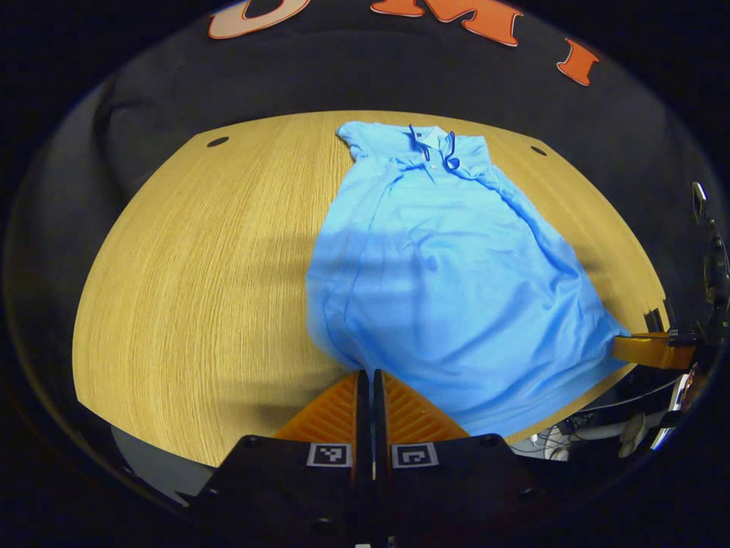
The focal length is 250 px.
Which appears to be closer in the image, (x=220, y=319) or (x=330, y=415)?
(x=330, y=415)

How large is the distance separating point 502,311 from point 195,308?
28.6 centimetres

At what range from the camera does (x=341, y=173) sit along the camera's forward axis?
31.3 centimetres

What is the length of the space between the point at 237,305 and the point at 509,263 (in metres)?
0.273

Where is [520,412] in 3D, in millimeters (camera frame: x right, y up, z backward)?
(127, -127, -137)

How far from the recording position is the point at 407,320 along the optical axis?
0.190m

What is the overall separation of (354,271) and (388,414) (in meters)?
0.145

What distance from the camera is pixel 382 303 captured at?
7.84 inches

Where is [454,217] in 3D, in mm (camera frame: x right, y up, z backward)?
(104, 76, -264)

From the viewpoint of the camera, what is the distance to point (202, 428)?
0.126 meters

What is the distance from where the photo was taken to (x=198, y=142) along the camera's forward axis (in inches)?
17.29

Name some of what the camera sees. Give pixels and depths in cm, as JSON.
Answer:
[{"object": "round wooden table", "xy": [202, 289], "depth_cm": 20.2}, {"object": "light blue polo shirt", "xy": [447, 266], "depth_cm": 22.1}]

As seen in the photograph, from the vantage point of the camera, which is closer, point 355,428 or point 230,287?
point 355,428

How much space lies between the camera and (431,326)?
0.611ft

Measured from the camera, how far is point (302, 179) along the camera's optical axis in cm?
30.5

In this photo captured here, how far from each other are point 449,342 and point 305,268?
146 millimetres

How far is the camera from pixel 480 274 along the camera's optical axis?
0.217 metres

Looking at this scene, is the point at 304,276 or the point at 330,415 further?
the point at 304,276
